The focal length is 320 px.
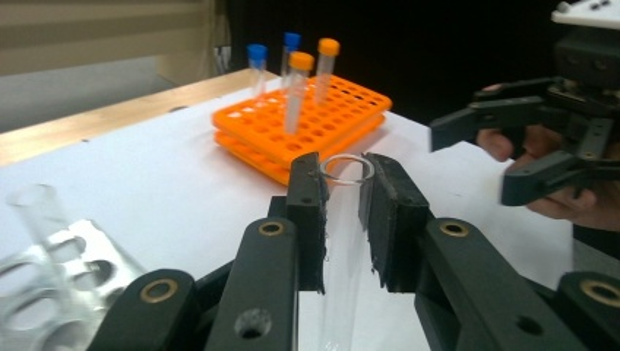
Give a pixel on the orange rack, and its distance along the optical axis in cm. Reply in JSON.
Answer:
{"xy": [322, 120], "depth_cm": 38.1}

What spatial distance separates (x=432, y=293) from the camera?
74 millimetres

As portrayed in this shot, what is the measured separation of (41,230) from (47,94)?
85.04 inches

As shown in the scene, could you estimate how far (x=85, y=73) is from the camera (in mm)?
2050

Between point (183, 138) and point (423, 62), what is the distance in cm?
86.8

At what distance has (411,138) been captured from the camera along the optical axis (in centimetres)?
48.6

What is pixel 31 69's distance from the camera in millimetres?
1245

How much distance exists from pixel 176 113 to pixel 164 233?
0.223 metres

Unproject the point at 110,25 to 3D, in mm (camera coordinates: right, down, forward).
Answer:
(-876, -659, 1383)

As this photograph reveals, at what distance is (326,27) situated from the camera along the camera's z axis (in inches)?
48.20

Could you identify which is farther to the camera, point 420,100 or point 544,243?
point 420,100

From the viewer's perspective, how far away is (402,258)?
81 millimetres

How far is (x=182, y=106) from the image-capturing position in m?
0.498

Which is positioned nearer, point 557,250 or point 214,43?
point 557,250

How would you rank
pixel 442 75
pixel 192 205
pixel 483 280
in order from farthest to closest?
1. pixel 442 75
2. pixel 192 205
3. pixel 483 280

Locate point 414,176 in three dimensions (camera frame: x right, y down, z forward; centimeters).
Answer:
(13.3, 0.1, 40.3)

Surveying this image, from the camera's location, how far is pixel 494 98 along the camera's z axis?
256mm

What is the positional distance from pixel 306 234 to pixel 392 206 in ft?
0.074
